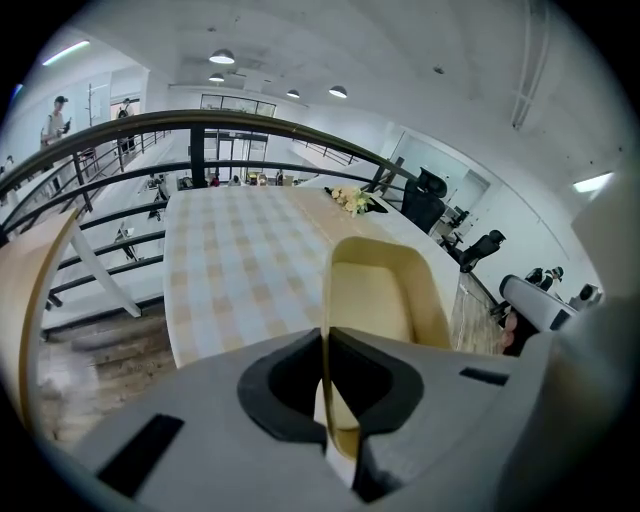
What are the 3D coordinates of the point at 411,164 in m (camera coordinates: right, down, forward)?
(3.351, -3.331, 4.644)

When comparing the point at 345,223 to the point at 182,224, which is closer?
the point at 182,224

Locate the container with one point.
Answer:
(379,300)

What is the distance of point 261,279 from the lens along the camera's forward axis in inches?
11.06

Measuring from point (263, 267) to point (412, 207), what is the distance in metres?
1.542

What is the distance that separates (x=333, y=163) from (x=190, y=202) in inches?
239.05

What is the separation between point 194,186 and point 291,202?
504 mm

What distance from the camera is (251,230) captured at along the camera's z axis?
0.369m

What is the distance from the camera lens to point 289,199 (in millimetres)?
552

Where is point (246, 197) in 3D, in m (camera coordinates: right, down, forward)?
(-0.255, -0.195, 0.472)

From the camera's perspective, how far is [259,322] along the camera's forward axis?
22.3 cm

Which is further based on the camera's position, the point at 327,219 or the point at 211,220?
the point at 327,219

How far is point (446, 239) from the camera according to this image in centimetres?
124.3

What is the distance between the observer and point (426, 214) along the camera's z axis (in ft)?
3.870

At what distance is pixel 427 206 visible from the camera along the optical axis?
3.750 ft

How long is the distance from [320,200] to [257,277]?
474 millimetres

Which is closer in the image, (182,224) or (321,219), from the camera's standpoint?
(182,224)

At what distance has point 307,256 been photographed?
1.214 ft
